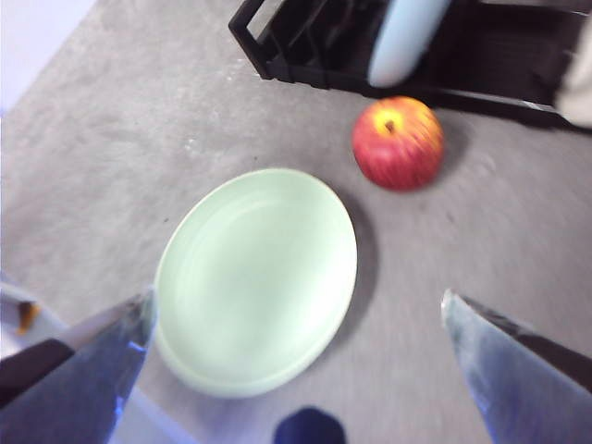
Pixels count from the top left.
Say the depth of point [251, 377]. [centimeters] Estimated at 33.7 cm.
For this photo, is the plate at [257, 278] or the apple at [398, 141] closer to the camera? The closer one is the apple.
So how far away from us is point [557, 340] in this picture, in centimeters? Its depth is about 27.5 cm.
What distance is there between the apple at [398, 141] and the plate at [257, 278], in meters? Roughly 0.177 m in a straight line.
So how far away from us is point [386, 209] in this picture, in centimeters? Its depth is about 36.6 cm.
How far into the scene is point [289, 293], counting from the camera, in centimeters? It's roughly 36.7 cm from the lens.
